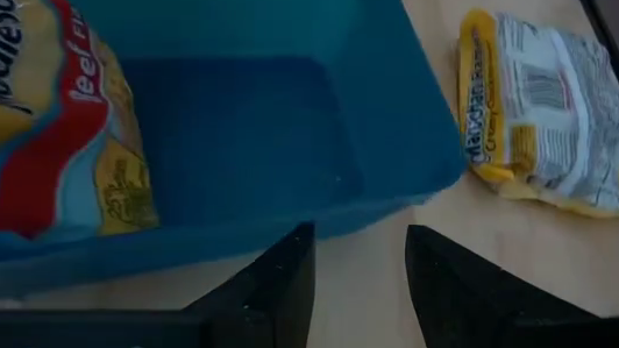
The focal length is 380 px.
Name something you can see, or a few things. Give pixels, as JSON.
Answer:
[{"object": "tray wall", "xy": [236, 226]}]

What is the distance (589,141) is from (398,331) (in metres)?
0.143

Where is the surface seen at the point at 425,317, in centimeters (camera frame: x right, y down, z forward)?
(2.8, 3.4, 8.8)

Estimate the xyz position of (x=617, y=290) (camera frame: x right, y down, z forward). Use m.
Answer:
(0.177, 0.067, 0.203)

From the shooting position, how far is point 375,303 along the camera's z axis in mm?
170

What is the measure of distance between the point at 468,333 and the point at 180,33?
0.182 meters

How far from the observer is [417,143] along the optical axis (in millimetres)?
160

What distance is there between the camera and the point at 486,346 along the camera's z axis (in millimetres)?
61

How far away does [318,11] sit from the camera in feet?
0.637

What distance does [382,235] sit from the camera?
0.185 metres

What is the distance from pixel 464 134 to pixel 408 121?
0.220 ft

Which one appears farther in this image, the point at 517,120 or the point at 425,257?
the point at 517,120

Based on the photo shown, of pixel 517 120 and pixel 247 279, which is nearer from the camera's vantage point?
pixel 247 279

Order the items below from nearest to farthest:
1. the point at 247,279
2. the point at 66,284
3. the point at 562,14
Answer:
1. the point at 247,279
2. the point at 66,284
3. the point at 562,14

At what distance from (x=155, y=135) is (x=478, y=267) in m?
0.153

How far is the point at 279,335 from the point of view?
6.1cm

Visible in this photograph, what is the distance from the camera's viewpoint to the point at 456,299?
72 millimetres

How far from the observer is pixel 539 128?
19.1 centimetres
